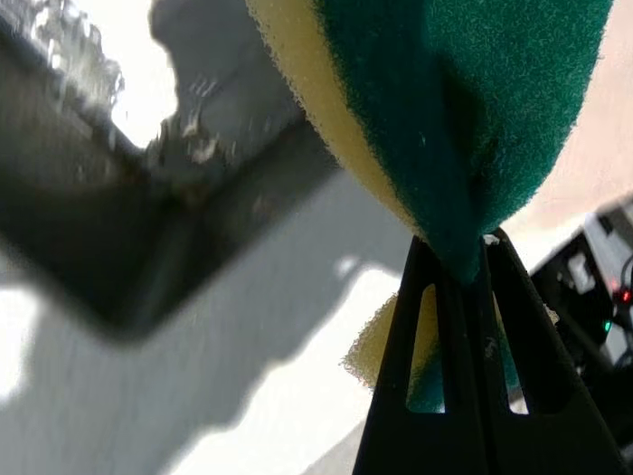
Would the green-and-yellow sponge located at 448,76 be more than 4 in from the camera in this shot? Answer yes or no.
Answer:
No
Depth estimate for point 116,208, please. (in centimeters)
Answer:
Looks like 38.7 cm.
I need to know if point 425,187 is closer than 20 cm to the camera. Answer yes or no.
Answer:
Yes
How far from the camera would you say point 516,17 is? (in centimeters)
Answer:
The camera is 7.8 cm from point 516,17.
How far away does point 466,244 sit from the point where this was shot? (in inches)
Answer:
Roughly 3.7 in.
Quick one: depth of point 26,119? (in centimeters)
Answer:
Looks like 37.6 cm.
